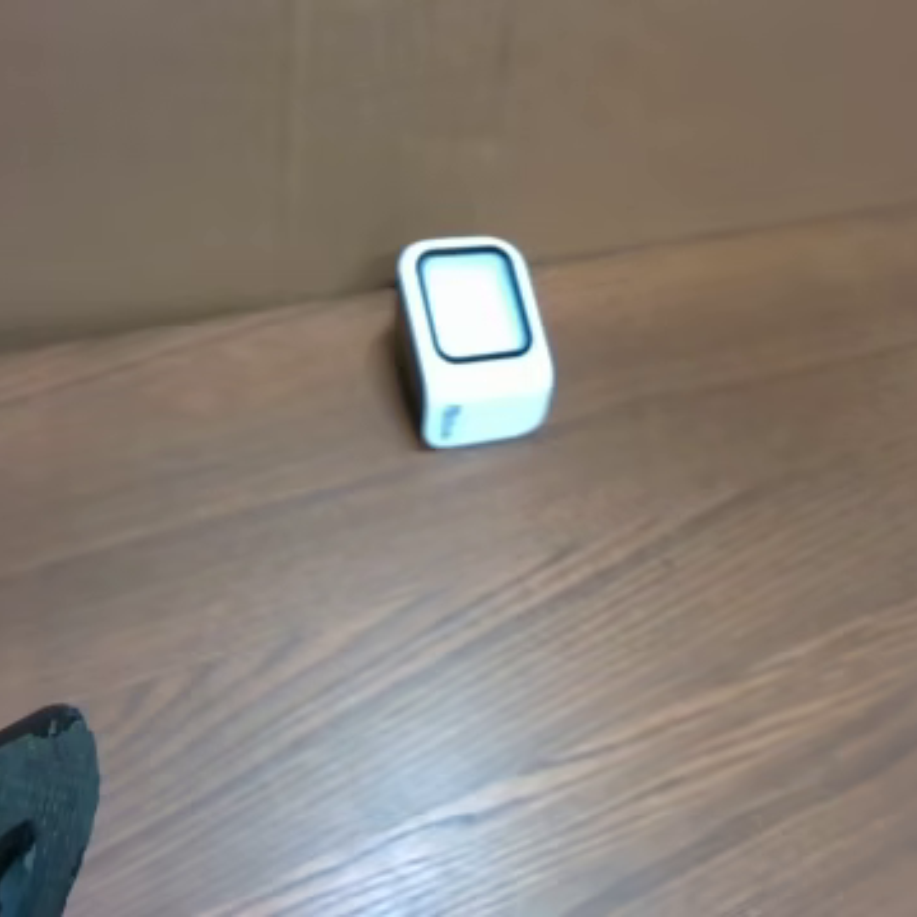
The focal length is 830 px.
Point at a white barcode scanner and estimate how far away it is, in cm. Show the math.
Location: (480, 373)
Endpoints: (446, 240), (496, 440)
Span in the image = sqrt((496 - 446)^2 + (440 - 240)^2) = 206 px
True span: about 14.1 cm
Depth = focal length * true span / span in the image = 830 * 14.1 / 206 = 56.8 cm
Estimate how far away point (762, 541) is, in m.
0.596
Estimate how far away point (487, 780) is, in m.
0.456
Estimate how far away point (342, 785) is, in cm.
43.8
